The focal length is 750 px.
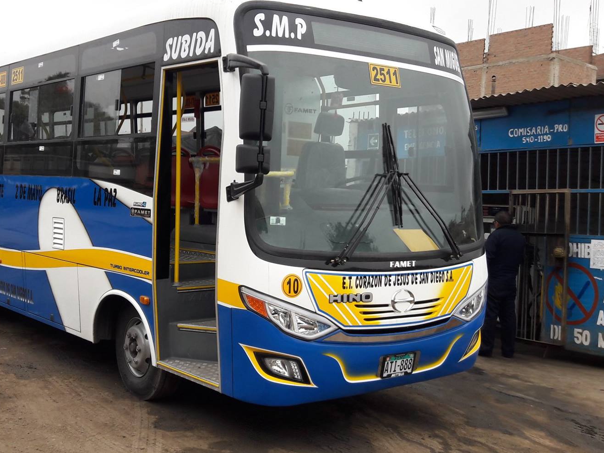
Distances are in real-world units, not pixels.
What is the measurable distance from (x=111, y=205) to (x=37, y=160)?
1718 millimetres

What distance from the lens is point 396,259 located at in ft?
17.0

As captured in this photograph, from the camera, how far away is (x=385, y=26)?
5654mm

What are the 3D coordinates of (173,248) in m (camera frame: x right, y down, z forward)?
(-1.03, 0.18, 5.91)

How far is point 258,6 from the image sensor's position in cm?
517

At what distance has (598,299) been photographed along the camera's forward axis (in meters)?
8.61

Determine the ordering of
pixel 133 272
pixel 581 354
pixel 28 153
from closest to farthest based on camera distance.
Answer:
pixel 133 272 → pixel 28 153 → pixel 581 354

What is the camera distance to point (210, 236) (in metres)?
6.54

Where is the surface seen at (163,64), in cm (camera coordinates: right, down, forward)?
(-110, -129, 587)

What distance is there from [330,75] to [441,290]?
5.66 ft

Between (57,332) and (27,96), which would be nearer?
(27,96)

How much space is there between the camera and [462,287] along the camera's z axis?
5.64m

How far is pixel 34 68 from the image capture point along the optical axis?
7793mm

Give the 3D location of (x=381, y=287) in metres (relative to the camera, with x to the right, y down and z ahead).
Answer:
(0.53, 0.42, 5.09)

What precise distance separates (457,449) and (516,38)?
118 ft

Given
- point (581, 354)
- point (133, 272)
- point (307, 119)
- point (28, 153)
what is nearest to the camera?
point (307, 119)

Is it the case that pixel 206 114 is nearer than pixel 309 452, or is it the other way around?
pixel 309 452

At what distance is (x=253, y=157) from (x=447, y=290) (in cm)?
180

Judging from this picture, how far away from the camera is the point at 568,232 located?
348 inches

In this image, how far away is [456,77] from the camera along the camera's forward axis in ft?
19.9

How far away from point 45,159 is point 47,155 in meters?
0.05

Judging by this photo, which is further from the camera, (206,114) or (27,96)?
(27,96)

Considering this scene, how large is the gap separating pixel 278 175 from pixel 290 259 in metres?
0.57
